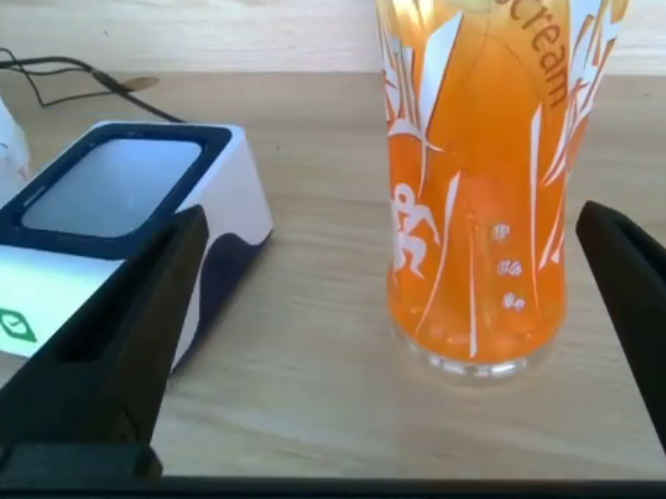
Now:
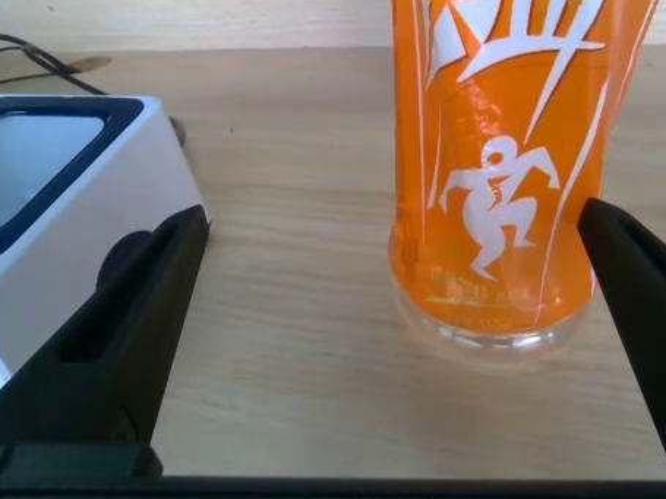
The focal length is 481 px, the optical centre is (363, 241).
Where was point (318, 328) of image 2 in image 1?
[368, 314]
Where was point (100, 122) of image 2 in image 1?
[198, 147]
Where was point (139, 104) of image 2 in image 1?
[228, 133]
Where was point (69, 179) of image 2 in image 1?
[184, 193]
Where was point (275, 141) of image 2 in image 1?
[318, 158]
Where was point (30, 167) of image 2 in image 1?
[141, 182]
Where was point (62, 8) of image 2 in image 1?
[116, 33]
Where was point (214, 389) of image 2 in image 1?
[289, 359]
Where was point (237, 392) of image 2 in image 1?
[308, 361]
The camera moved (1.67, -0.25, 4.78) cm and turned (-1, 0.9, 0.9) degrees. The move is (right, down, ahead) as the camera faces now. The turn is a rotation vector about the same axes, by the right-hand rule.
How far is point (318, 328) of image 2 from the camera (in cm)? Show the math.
In image 1: (368, 314)
Lens distortion: small
Corrected for the turn = (368, 314) rotated by (1, -0.9, -0.9) degrees = (362, 305)
Shift in x = 362 - 318 = 44 px
Pixels from centre = 362 - 363 = -1 px
Depth = (focal length × move right - pixels from centre × move ahead) / shift = (481 × 1.67 - (-1) × 4.78) / 44 = (803.27 - (-4.78)) / 44 = 808.05 / 44 = 18.4 cm
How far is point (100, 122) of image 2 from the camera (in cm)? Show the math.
In image 1: (198, 147)
Lens distortion: small
Corrected for the turn = (198, 147) rotated by (1, -0.9, -0.9) degrees = (187, 140)
Shift in x = 187 - 100 = 87 px
Pixels from centre = 187 - 363 = -176 px
Depth = (focal length × move right - pixels from centre × move ahead) / shift = (481 × 1.67 - (-176) × 4.78) / 87 = (803.27 - (-841.28)) / 87 = 1644.55 / 87 = 18.9 cm
